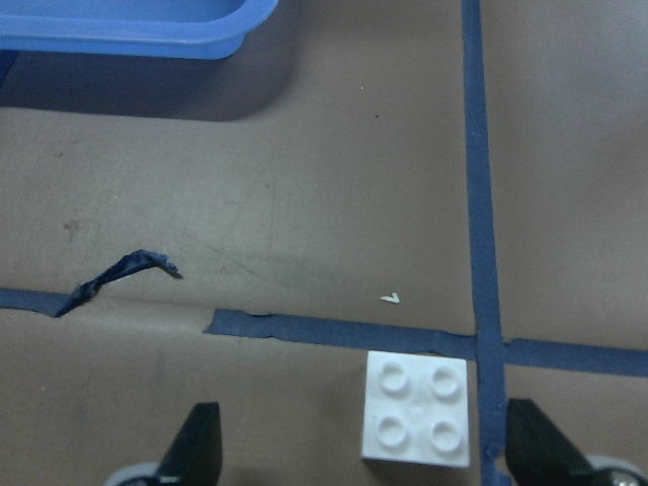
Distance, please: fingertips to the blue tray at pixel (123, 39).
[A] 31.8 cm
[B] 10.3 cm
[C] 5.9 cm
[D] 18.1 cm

[D]

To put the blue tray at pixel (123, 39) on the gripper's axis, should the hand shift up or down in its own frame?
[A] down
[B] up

[B]

